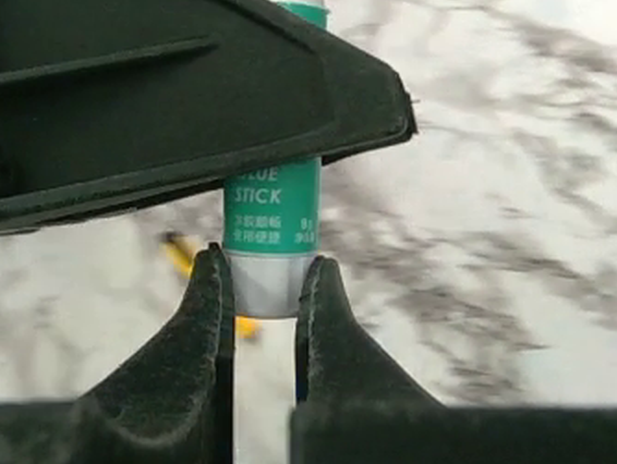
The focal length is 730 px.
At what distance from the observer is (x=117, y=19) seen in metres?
0.131

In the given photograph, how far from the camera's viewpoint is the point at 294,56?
0.127m

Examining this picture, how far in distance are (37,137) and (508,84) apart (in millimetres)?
472

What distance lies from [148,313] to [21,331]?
93 millimetres

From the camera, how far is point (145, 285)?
0.514 meters

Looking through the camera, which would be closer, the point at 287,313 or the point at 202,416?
the point at 202,416

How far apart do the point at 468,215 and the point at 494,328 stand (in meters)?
0.083

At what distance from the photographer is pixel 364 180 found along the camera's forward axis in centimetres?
52.8

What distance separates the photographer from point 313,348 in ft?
0.317

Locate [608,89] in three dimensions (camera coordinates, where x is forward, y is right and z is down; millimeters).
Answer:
(534, 225, -107)

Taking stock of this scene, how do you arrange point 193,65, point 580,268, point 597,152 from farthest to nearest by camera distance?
point 597,152 > point 580,268 > point 193,65

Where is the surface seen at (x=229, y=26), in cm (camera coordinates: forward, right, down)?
(12.8, -1.4, -3.7)

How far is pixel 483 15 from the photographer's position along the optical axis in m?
0.587

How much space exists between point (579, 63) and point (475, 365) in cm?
25.6

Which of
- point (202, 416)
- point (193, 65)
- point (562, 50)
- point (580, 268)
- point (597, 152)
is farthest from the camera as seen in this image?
point (562, 50)

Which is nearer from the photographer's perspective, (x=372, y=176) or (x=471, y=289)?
(x=471, y=289)

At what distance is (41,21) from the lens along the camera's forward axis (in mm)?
133

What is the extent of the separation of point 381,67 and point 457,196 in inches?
15.45

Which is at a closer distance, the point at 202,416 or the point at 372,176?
the point at 202,416

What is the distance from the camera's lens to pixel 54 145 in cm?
13.5

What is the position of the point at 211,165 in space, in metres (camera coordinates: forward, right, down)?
(0.129, -0.017, -0.012)

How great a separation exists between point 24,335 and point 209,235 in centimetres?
14.5

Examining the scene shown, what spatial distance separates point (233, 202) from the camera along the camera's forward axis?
0.448 feet
